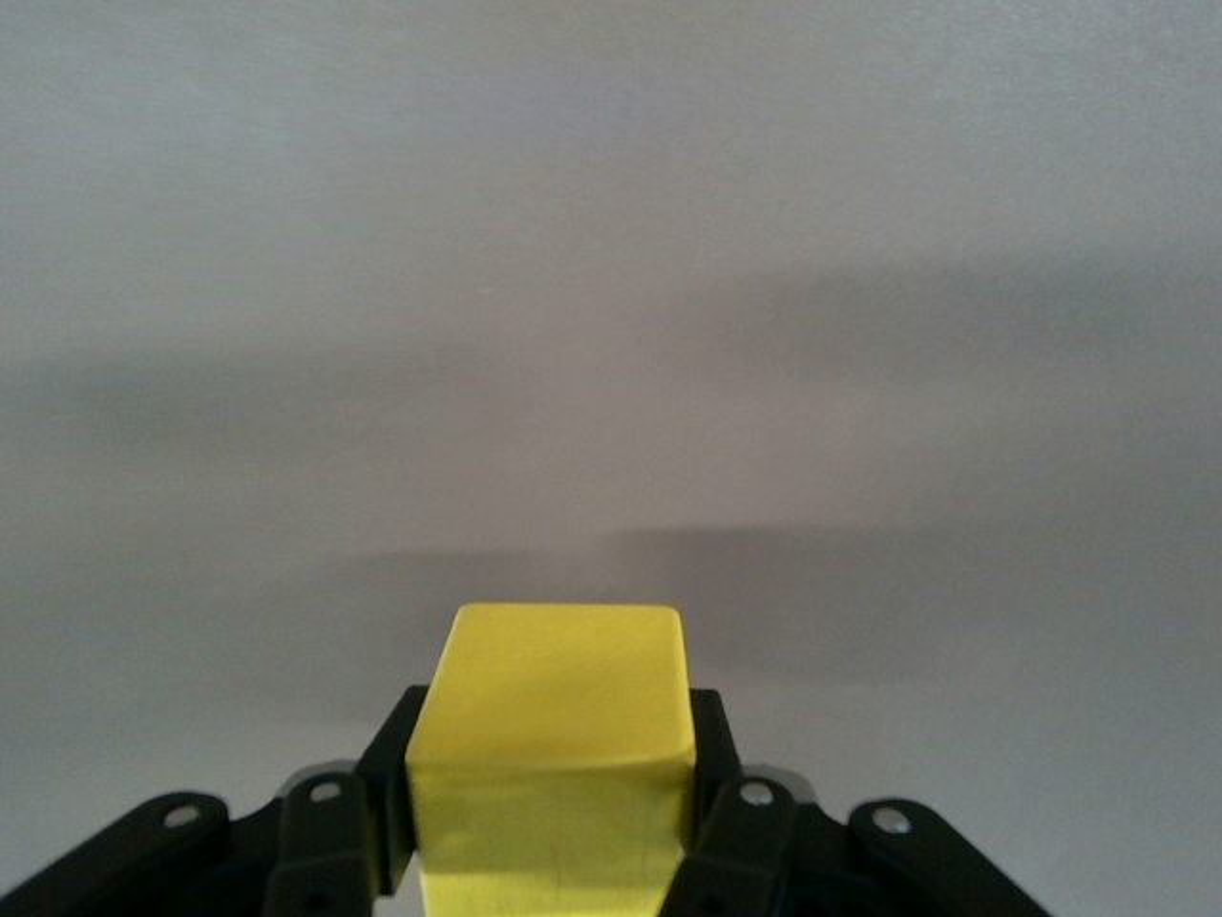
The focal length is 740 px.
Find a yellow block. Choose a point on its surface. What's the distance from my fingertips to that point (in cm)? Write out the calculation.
Where the fingertips would meet: pixel (567, 730), depth ≈ 16.4 cm
Yellow block: pixel (554, 740), depth ≈ 12.1 cm
Ahead = object depth - fingertip depth = 12.1 - 16.4 = -4.3 cm
Right of the fingertips ≈ 0.1 cm
Down from the fingertips ≈ -1.4 cm
Straight-line distance = sqrt(ahead^2 + right^2 + down^2) = sqrt((-4.3)^2 + 0.1^2 + (-1.4)^2) = 4.5 cm
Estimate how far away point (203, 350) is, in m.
0.21
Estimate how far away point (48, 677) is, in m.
0.25
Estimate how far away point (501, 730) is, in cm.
12.2
